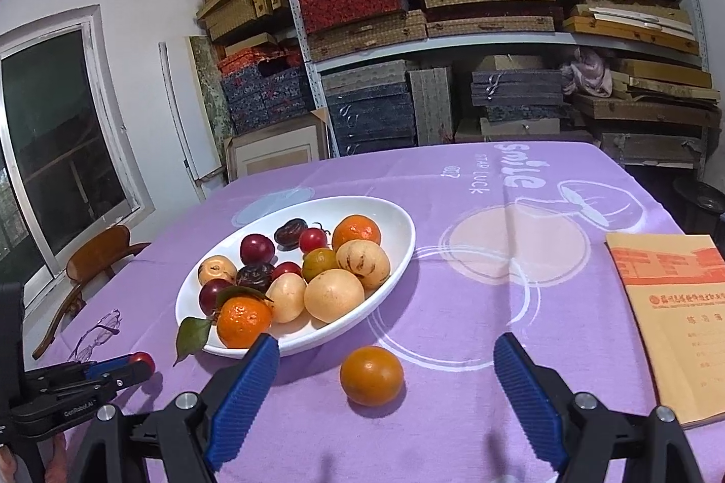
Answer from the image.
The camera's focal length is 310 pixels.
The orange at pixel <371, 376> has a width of 3.8 cm.
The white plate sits 19.5 cm from the camera.
